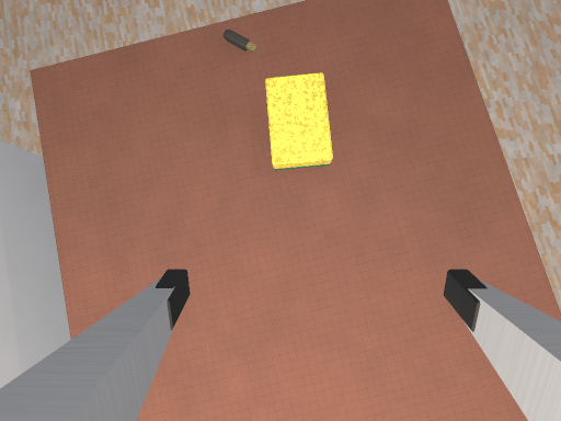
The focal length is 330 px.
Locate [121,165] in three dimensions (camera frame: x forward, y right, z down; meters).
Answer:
(0.413, -0.200, -0.057)

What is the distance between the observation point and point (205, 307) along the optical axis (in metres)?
0.385

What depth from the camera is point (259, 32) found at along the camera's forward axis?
1.413 feet

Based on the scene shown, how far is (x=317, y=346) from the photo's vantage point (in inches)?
14.77

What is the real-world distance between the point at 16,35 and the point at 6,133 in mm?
465

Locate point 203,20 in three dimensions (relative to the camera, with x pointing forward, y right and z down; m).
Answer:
(1.485, -0.348, -0.857)

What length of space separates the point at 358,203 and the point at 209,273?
7.73 inches

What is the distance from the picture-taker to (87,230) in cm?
40.3

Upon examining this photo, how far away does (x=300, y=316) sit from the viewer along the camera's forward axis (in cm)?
38.0

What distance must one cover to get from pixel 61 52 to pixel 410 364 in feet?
5.980

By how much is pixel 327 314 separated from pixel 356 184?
0.157 meters

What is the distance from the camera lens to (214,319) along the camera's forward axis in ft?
1.257

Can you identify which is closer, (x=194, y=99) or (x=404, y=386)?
(x=404, y=386)

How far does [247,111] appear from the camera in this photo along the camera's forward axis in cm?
41.7

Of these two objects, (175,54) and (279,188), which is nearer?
(279,188)

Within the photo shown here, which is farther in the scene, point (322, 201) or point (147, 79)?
point (147, 79)

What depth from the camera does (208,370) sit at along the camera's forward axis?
37.6 cm
